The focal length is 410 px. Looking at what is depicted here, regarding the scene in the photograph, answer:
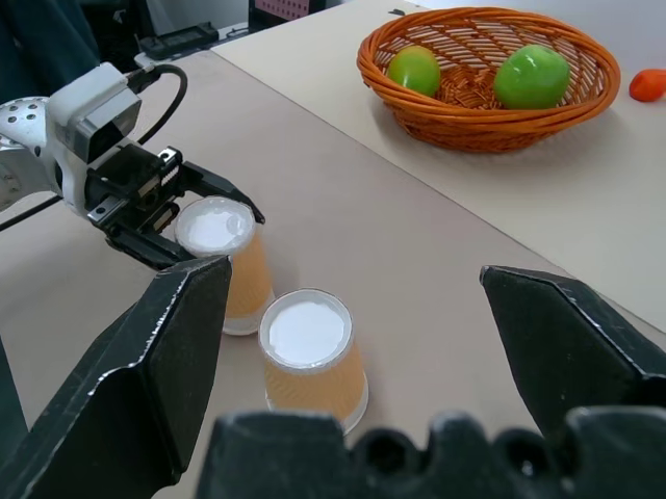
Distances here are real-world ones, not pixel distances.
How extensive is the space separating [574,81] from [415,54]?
18.8 centimetres

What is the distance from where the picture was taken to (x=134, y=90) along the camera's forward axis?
0.258m

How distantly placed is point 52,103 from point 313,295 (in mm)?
176

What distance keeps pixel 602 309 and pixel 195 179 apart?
0.280 metres

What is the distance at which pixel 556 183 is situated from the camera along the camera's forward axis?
1.365ft

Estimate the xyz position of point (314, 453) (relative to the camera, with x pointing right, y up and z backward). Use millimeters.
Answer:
(-2, -23, -46)

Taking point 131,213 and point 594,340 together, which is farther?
point 131,213

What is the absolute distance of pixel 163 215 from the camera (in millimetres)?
292

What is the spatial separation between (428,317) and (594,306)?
25.1cm

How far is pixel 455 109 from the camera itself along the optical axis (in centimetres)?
38.5

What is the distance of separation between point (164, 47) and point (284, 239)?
1.034 m

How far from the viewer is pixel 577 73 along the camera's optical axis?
48.2cm

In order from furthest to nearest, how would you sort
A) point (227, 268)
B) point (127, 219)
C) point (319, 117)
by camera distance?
point (319, 117), point (127, 219), point (227, 268)

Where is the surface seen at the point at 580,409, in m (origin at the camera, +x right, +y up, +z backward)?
(0.041, -0.027, -0.068)

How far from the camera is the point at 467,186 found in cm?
41.8

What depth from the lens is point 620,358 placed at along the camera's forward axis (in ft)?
0.198

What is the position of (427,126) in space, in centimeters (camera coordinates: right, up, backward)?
(9.8, 12.5, -42.8)

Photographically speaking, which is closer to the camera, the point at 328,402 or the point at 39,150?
the point at 328,402

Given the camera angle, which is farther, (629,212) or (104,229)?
(629,212)

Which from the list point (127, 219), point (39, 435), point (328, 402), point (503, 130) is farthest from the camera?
point (503, 130)

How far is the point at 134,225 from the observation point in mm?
268

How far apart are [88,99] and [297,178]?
9.21 inches

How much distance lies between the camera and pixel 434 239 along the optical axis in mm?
370
